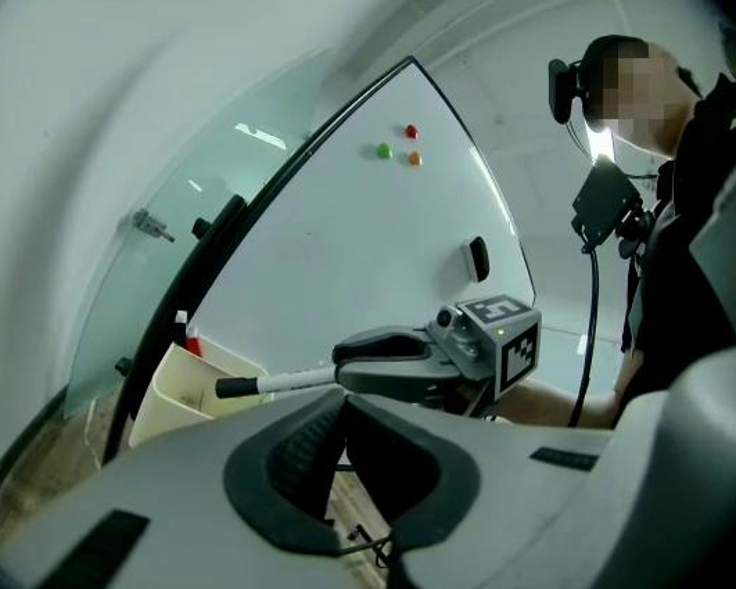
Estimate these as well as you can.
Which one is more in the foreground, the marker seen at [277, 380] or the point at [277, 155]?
The marker seen at [277, 380].

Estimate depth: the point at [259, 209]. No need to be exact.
Depth: 22 cm.

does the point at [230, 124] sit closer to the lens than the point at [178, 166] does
no

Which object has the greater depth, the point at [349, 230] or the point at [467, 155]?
The point at [467, 155] is the farther one.

